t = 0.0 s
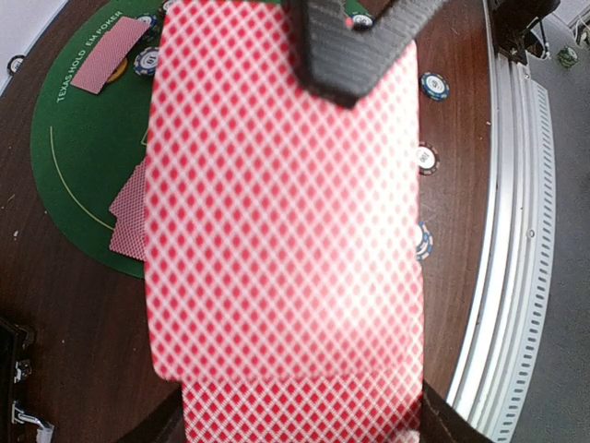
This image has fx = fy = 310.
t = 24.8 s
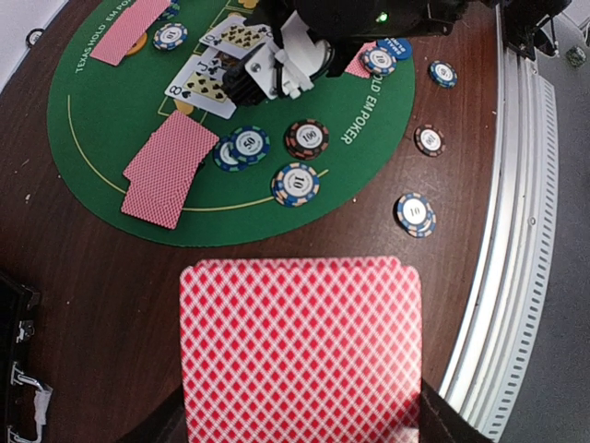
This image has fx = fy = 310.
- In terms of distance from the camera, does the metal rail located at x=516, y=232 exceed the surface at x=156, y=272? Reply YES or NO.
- YES
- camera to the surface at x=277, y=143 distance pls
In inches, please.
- approx. 12.1 inches
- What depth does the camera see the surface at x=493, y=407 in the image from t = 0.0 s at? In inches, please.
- approx. 11.0 inches
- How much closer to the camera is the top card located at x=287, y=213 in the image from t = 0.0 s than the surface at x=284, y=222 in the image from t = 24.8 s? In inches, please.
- 9.2 inches
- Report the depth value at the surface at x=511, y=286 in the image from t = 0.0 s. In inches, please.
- approx. 12.1 inches
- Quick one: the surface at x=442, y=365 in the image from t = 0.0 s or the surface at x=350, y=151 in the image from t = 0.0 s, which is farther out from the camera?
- the surface at x=442, y=365 in the image from t = 0.0 s
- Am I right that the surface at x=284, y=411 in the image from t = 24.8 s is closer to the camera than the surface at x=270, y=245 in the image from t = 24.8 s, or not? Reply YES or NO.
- YES
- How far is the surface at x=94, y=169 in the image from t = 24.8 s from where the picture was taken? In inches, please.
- approx. 11.2 inches
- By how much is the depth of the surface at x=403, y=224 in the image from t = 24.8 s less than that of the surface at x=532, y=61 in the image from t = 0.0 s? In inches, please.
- 3.3 inches
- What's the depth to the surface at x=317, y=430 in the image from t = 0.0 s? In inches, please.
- approx. 2.6 inches
